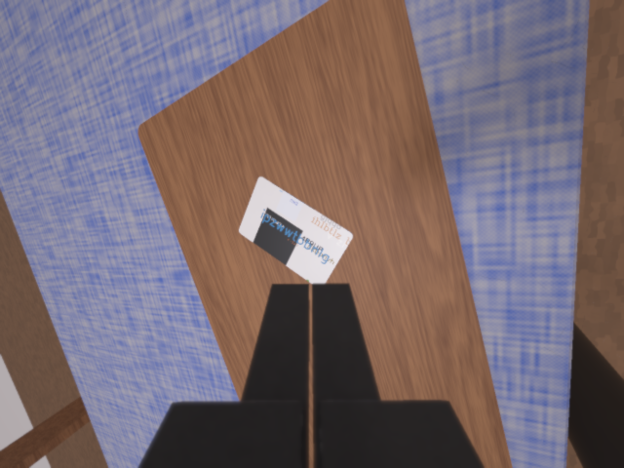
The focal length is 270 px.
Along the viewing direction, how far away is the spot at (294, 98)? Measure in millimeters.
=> 183 mm
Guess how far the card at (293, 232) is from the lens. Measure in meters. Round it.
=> 0.21 m
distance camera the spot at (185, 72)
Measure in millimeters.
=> 214 mm
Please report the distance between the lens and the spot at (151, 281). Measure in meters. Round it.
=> 0.30 m
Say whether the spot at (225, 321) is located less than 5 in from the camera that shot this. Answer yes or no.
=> No
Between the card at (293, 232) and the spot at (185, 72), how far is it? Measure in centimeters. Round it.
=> 15 cm
